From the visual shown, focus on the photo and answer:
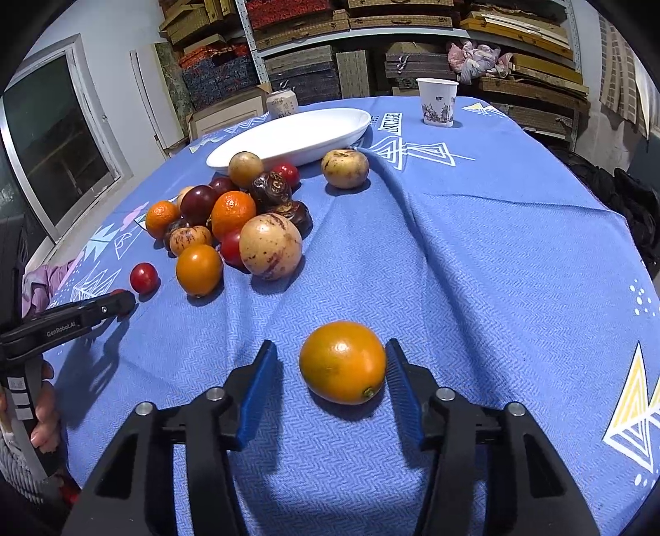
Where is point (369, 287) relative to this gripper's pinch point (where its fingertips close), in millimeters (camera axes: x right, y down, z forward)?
(22, -33, 25)

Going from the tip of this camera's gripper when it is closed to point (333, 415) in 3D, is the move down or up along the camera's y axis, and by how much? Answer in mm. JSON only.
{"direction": "down", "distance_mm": 27}

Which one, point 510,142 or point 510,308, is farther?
point 510,142

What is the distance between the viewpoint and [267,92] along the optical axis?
1095 mm

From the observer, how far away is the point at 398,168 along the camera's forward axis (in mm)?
247

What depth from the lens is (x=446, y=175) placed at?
0.221 meters

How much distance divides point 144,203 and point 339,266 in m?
0.467

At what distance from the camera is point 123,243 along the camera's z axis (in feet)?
0.970

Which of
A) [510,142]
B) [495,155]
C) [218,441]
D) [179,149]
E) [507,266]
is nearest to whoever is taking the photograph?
[218,441]

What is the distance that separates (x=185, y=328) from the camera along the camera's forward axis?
0.524ft

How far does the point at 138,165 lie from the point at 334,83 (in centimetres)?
123.6

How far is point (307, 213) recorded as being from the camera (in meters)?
0.200

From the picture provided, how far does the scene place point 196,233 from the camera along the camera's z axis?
0.195 meters

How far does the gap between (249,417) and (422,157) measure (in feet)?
0.956

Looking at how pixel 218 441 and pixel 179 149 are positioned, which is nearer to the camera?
pixel 218 441

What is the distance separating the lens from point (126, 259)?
0.261 m

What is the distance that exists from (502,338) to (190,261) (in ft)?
0.636

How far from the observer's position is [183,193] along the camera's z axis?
0.238m

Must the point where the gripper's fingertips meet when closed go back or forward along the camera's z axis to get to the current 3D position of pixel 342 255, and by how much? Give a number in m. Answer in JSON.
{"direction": "forward", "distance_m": 0.048}

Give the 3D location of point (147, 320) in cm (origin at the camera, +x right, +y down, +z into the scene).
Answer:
(-15.7, 3.3, 17.4)

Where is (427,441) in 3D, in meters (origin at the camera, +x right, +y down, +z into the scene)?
(0.027, 0.045, 0.058)

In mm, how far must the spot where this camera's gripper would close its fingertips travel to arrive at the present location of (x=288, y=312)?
40

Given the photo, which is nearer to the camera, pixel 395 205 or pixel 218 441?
pixel 218 441

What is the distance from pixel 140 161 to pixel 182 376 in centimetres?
161.6

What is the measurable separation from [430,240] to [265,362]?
0.114 meters

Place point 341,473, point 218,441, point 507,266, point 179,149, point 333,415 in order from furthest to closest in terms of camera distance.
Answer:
point 179,149 → point 507,266 → point 333,415 → point 341,473 → point 218,441

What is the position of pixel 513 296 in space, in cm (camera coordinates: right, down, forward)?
(10.8, 0.9, 12.3)
